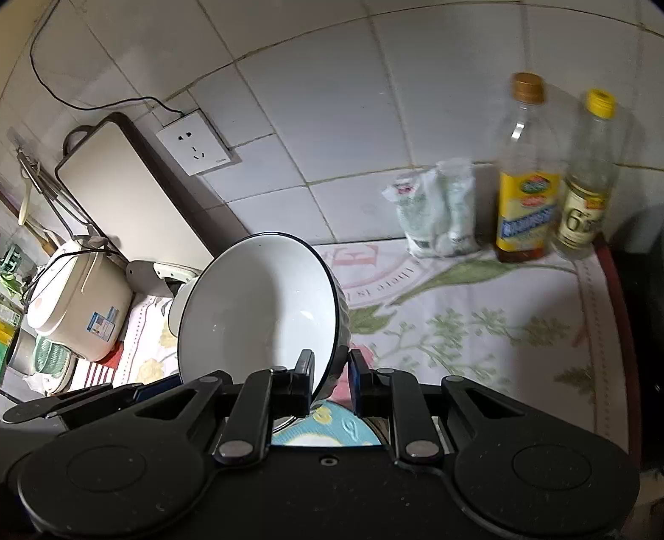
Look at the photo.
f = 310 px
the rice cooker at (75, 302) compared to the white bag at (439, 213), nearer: the white bag
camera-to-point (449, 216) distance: 39.0 cm
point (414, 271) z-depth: 45.0 cm
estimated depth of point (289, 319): 19.4 cm
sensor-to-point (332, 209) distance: 47.7 cm
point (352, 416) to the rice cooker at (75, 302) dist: 60.3 cm
